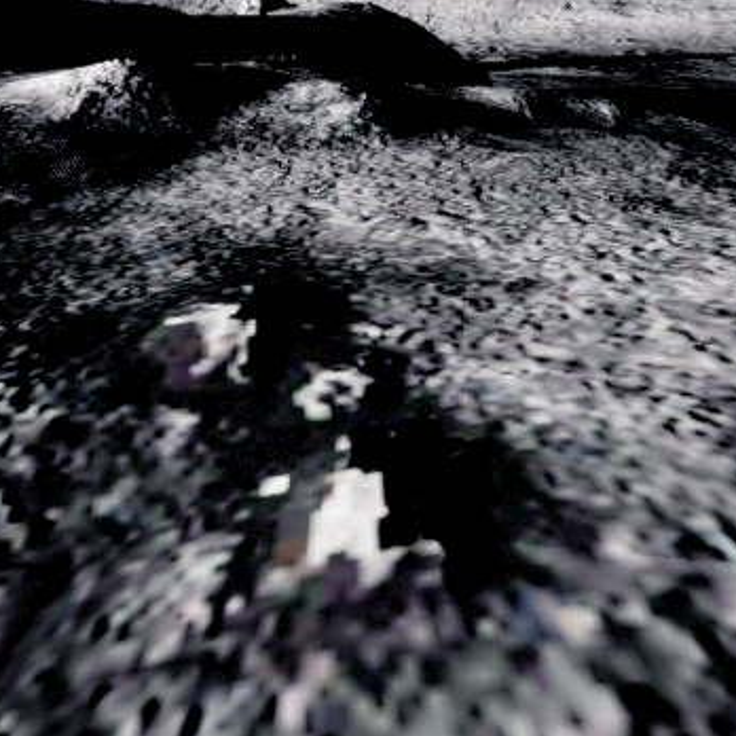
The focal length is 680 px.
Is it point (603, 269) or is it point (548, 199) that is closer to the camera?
point (603, 269)

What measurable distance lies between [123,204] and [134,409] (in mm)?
1239

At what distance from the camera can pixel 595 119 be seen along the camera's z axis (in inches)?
133

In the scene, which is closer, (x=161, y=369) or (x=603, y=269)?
(x=161, y=369)

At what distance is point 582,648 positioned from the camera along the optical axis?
0.71 metres

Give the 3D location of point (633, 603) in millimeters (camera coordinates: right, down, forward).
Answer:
(271, 234, 742)

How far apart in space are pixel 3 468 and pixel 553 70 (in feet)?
64.0

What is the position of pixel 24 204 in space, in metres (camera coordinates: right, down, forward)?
(-1.10, -0.53, 2.09)

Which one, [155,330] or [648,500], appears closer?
[648,500]

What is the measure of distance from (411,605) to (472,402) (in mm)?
405

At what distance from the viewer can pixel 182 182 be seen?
233 cm

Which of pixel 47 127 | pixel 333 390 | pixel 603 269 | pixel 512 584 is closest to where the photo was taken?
pixel 512 584

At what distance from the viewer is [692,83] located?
14206 mm

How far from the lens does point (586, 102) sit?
3575 mm

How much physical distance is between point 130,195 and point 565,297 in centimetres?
152

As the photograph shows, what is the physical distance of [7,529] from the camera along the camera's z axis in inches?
37.8

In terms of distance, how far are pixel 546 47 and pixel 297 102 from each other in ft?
88.0

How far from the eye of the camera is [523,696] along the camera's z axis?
0.67 m

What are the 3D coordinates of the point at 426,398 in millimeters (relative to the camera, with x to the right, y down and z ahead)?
(94, 42, 1124)

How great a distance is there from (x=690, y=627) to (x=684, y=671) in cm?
5

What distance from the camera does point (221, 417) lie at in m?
1.12

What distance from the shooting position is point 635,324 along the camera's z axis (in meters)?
1.28

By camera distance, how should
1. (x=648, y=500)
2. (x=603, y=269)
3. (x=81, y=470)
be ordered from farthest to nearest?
(x=603, y=269), (x=81, y=470), (x=648, y=500)
